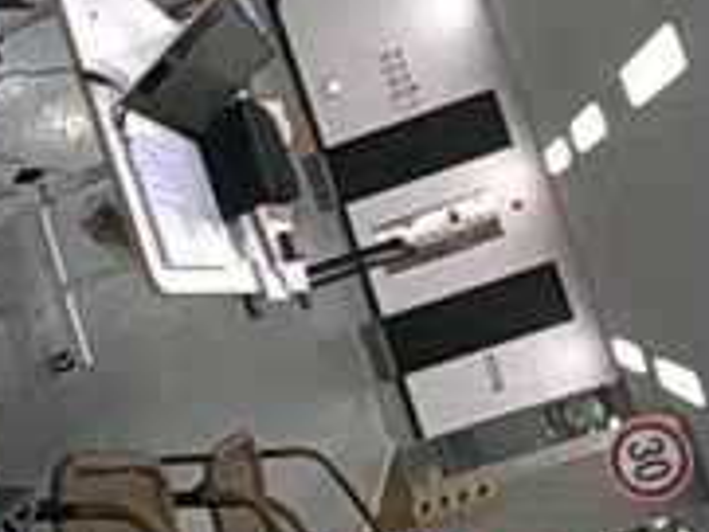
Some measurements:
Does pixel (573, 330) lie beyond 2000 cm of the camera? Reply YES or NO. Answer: NO
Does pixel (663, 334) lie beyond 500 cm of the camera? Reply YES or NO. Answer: YES
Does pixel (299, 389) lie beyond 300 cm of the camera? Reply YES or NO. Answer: YES
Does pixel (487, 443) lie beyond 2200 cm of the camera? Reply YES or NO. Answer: NO
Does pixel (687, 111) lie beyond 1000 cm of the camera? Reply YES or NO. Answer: NO
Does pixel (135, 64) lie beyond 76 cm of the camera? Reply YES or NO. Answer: YES
